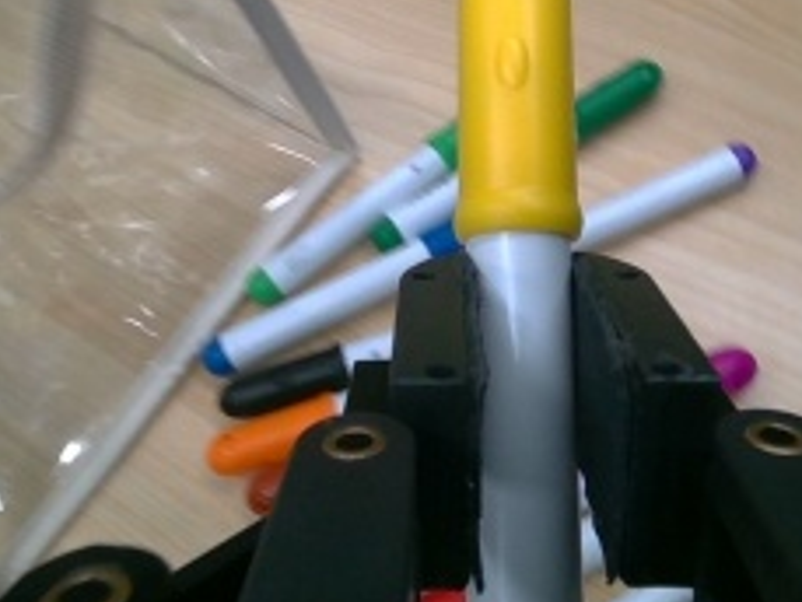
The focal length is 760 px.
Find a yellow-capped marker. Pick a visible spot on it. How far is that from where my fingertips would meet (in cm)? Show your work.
Where the fingertips would meet: pixel (514, 306), depth ≈ 11.2 cm
Yellow-capped marker: pixel (516, 141), depth ≈ 11.8 cm
Forward = object depth - fingertip depth = 11.8 - 11.2 = 0.6 cm
Right of the fingertips ≈ 0.1 cm
Down from the fingertips ≈ -2.5 cm
Total distance = sqrt(forward^2 + right^2 + down^2) = sqrt(0.6^2 + 0.1^2 + (-2.5)^2) = 2.6 cm
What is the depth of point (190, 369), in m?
0.28
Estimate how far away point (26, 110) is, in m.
0.34
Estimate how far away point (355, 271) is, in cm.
28.0
